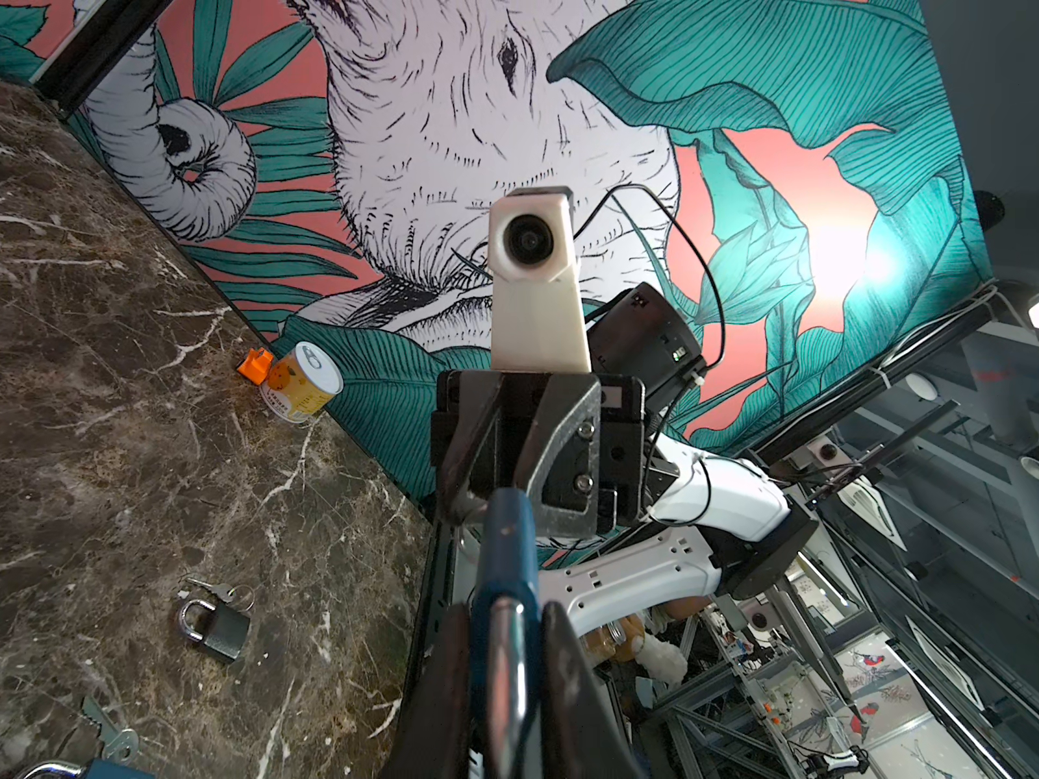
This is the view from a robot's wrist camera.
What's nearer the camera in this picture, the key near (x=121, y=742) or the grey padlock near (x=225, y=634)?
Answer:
The key
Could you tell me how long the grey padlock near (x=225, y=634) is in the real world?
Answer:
2.0 inches
